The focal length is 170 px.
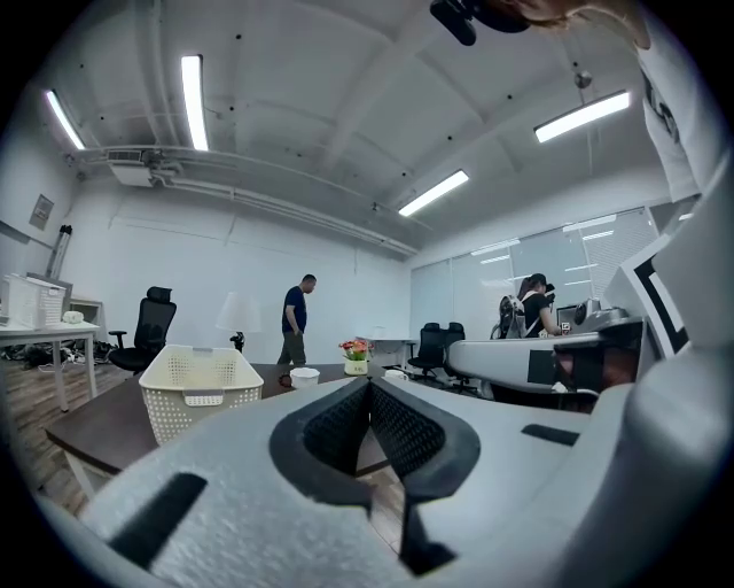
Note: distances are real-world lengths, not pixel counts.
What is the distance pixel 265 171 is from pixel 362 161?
1.781 m

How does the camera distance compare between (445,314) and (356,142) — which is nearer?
(356,142)

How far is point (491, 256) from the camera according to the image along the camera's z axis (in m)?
2.427

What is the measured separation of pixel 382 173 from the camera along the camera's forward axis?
9.577 ft

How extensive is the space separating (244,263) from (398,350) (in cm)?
343.3

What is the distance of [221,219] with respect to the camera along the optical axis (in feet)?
7.664

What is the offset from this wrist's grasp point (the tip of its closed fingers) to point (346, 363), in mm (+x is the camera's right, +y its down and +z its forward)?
(-114, 333, 780)

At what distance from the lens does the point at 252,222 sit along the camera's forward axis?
8.648 ft

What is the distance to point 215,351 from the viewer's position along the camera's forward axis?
46.5cm

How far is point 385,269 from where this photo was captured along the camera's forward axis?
4010 mm

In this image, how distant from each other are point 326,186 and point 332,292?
2.063 m

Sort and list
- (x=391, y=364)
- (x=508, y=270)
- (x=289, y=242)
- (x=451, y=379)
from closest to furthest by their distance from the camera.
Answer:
(x=508, y=270) → (x=451, y=379) → (x=289, y=242) → (x=391, y=364)

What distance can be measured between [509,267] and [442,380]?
2.174 metres

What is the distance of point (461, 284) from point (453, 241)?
0.872 meters

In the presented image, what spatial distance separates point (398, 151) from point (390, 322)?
3.374m

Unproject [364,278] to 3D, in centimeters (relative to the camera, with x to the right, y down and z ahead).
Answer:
(-5.0, -29.1, 367.2)

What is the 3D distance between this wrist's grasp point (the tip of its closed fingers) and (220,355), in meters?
0.657

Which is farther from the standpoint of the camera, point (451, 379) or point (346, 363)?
point (451, 379)

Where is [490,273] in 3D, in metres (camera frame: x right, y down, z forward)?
(1.991, -0.292, 2.423)

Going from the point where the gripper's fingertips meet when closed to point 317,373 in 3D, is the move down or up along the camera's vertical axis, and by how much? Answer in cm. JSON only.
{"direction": "down", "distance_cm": 25.3}

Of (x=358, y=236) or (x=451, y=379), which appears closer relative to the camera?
(x=451, y=379)

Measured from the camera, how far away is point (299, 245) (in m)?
3.057

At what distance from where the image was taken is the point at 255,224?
2.654 m

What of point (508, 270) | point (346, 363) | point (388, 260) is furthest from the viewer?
point (388, 260)

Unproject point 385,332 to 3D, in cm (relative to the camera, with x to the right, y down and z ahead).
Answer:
(36.0, 74.9, 313.3)

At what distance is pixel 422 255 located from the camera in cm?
376.3

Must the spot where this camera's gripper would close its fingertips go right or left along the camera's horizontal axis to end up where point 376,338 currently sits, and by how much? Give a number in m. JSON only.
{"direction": "right", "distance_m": 0.176}
